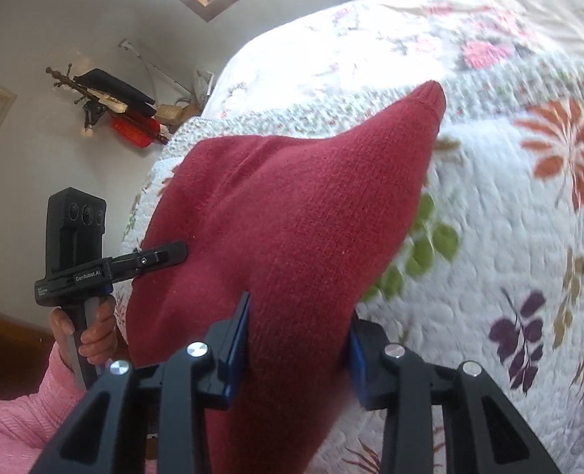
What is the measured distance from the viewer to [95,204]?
237 mm

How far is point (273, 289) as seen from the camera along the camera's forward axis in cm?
10.0

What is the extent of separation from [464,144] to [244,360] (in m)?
0.244

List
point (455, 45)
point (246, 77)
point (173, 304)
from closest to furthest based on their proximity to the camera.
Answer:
point (173, 304)
point (455, 45)
point (246, 77)

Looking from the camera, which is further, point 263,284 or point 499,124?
point 499,124

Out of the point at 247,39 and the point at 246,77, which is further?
the point at 247,39

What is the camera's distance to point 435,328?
16.6cm

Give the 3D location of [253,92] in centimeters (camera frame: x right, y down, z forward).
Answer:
(-15.4, -57.6, 94.0)

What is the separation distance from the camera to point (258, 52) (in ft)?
3.441

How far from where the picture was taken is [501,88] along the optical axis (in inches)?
8.48

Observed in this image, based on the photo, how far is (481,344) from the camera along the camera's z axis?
0.148 meters

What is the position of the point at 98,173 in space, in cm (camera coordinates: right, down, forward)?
(-178.7, -58.5, 191.8)

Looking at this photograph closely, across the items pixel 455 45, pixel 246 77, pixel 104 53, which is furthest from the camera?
pixel 104 53

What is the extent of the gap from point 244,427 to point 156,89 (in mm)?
3029

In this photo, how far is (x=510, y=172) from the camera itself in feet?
0.522

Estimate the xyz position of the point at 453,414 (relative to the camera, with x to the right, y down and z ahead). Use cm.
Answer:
(4.8, 5.4, 5.5)

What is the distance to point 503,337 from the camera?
0.142 m

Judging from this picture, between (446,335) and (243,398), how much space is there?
0.150 meters

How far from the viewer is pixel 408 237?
191 mm

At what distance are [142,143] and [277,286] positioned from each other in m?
2.591

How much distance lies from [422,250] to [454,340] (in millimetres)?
74

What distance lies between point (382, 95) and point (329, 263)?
42.6 centimetres

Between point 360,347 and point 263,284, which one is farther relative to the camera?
point 263,284
